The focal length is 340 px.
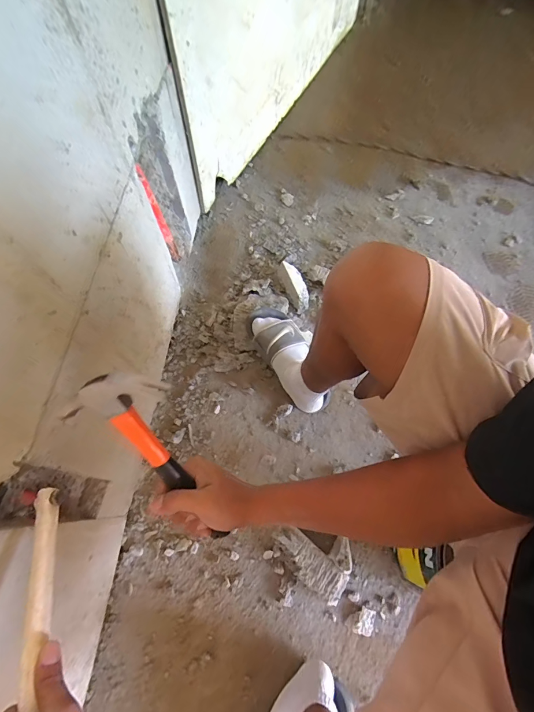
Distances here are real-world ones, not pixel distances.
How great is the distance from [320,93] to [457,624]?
1.35 m

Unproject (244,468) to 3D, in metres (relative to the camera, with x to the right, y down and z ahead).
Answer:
(-0.048, 0.234, 0.715)

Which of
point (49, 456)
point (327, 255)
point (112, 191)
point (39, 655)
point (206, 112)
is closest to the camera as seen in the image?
point (39, 655)

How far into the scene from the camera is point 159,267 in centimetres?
69.2

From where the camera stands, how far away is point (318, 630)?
612mm

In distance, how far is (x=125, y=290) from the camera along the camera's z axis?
0.55 metres

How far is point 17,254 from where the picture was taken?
32.7 cm

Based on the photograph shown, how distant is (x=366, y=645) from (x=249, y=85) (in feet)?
3.97

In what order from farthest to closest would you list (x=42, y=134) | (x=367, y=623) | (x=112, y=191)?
(x=367, y=623), (x=112, y=191), (x=42, y=134)

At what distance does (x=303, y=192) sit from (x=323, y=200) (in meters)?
0.07

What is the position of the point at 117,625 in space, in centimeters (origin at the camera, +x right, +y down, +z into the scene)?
(-26.2, 47.2, 60.3)

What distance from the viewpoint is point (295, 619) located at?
0.62 m

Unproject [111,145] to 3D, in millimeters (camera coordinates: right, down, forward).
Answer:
(-212, -286, 469)

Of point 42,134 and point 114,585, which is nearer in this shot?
point 42,134

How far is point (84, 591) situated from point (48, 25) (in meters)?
0.70

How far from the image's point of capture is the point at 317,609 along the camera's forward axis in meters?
0.63

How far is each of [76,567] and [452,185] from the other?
126.9 centimetres

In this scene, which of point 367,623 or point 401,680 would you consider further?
point 367,623

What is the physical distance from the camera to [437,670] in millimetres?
332

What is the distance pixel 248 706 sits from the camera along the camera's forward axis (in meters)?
0.57

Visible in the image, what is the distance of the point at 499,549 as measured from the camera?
35.0 cm

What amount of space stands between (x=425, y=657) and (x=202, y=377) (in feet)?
1.94

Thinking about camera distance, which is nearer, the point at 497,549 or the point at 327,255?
the point at 497,549
